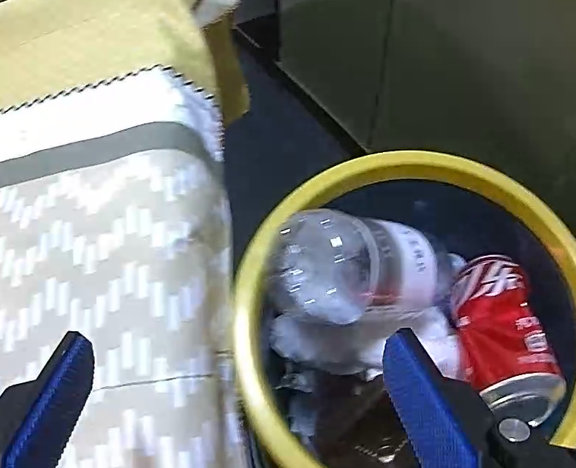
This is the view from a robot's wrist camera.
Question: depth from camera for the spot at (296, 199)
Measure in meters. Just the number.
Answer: 0.282

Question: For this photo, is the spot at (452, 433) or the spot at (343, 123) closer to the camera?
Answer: spot at (452, 433)

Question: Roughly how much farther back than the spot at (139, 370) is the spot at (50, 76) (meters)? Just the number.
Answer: 0.104

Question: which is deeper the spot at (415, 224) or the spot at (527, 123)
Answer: spot at (527, 123)

